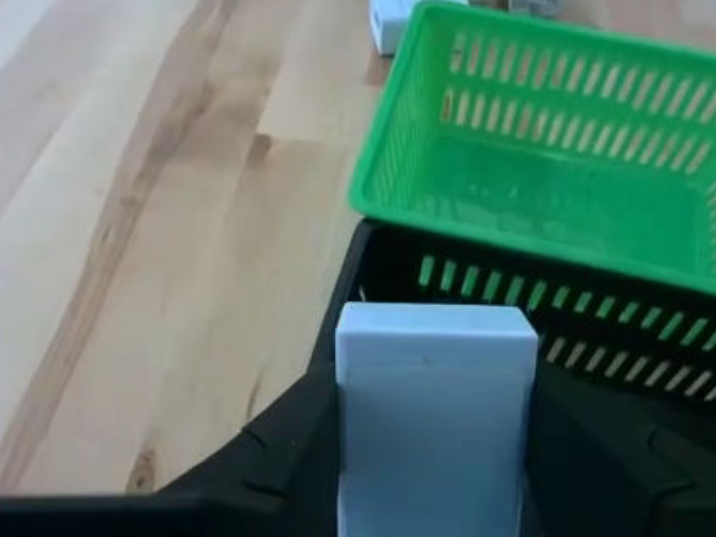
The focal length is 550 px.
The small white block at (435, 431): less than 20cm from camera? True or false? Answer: true
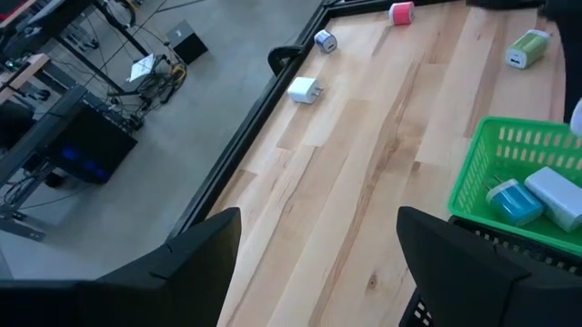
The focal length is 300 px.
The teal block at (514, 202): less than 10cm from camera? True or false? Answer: false
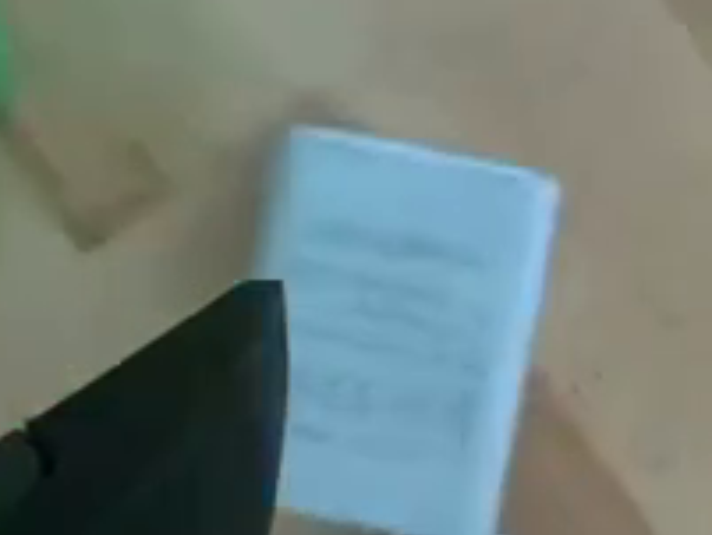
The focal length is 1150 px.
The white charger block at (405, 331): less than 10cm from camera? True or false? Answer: false
